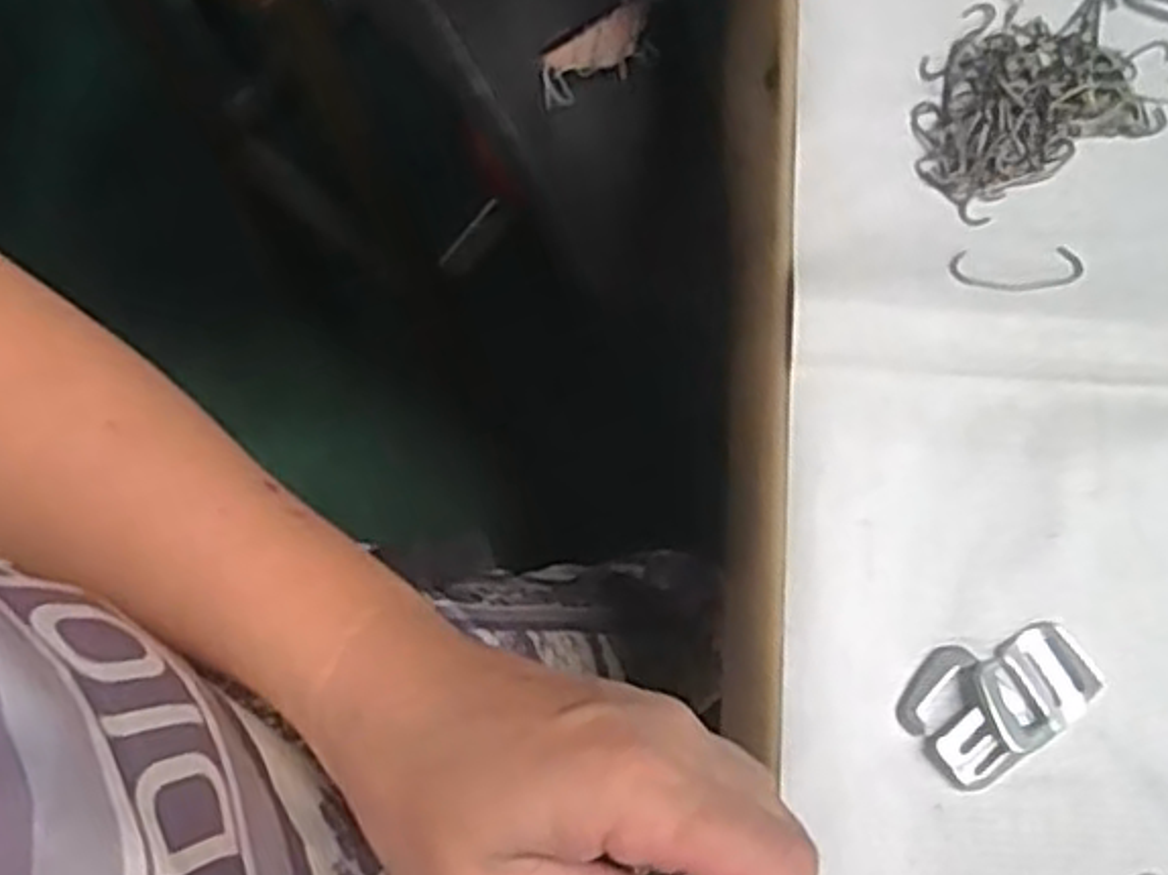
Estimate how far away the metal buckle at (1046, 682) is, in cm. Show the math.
Endpoints: (989, 724), (1079, 648)
Actual size ≈ 4.1 cm
Size in pixels = √((1079 − 989)² + (724 − 648)²) = 118 px
Focal length ≈ 1140 px
Depth = focal length × actual size ÷ size in pixels = 1140 × 4.1 ÷ 118 = 39.6 cm
